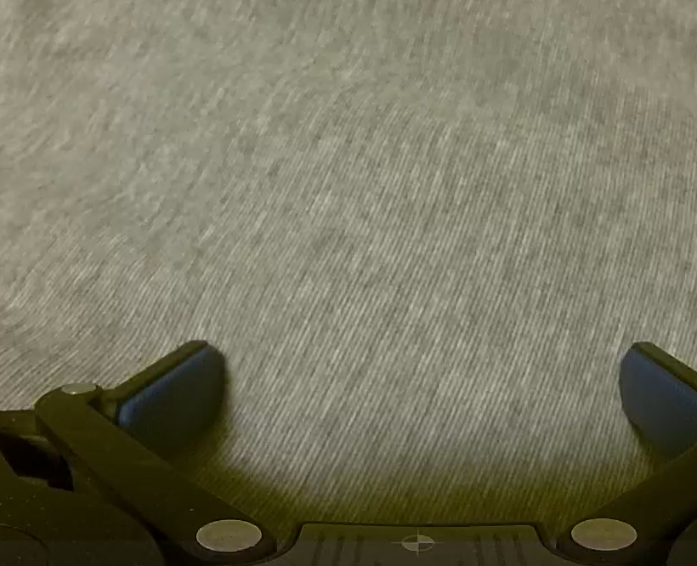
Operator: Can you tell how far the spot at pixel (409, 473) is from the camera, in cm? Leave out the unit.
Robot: 14
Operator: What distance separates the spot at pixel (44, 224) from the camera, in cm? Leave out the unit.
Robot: 18
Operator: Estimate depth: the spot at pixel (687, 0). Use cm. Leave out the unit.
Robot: 19
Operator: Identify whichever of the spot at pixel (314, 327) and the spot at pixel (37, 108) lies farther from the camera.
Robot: spot at pixel (37, 108)
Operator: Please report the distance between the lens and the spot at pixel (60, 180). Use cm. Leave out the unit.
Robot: 19
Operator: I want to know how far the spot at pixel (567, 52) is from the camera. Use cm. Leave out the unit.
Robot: 19
